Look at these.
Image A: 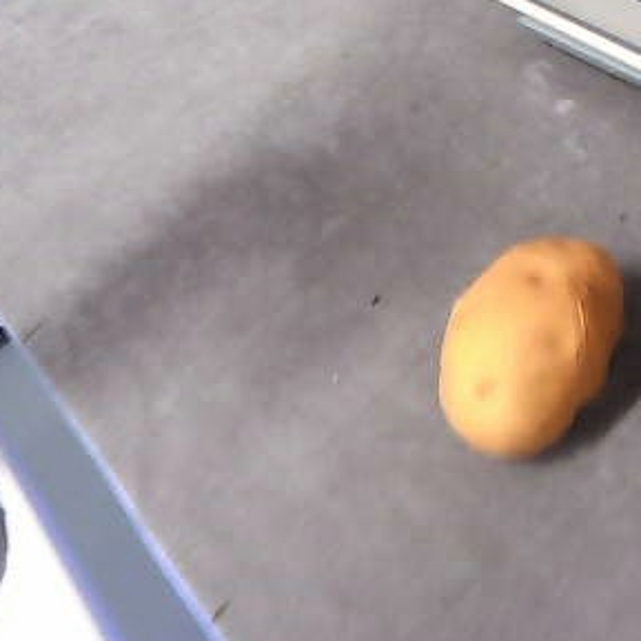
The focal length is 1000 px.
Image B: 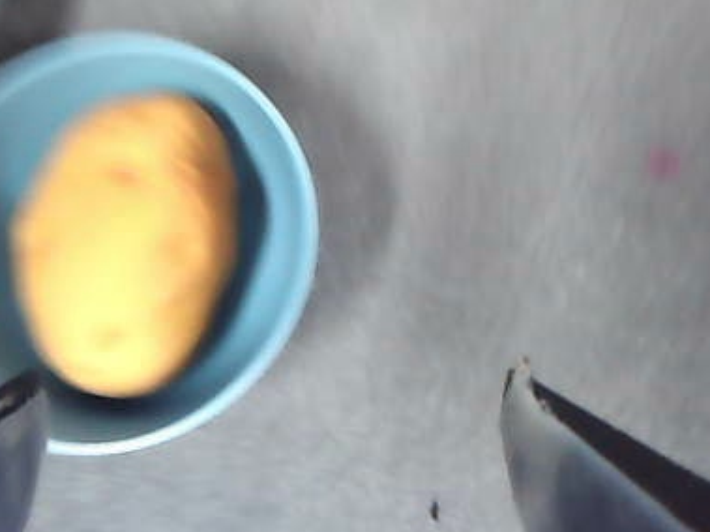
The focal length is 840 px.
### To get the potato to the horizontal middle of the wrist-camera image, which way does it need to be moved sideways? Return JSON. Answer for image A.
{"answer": "left"}

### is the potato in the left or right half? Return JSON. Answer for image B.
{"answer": "left"}

